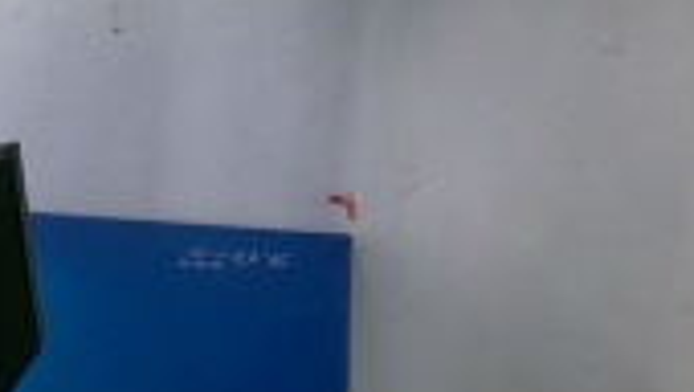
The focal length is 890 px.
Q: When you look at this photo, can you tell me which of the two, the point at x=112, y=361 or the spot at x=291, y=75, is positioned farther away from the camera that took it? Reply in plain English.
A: Of the point at x=112, y=361 and the spot at x=291, y=75, the more remote from the camera is the spot at x=291, y=75.
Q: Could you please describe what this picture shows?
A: A flat blue object with faint white markings near its edge lies on a pale surface that has a small reddish-orange corner mark, and part of something dark is visible at the left edge.
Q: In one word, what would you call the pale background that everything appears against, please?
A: Surface
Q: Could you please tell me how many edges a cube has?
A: Twelve edges
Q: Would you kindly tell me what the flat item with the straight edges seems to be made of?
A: It looks like it could be card or plastic, though the blur makes it hard to be sure.
